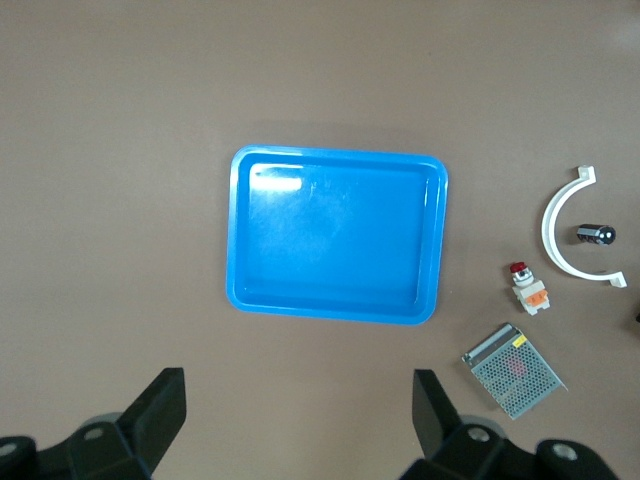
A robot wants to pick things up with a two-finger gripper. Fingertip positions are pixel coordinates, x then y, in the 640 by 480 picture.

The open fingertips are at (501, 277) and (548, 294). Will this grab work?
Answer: Yes

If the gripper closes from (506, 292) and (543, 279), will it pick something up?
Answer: Yes

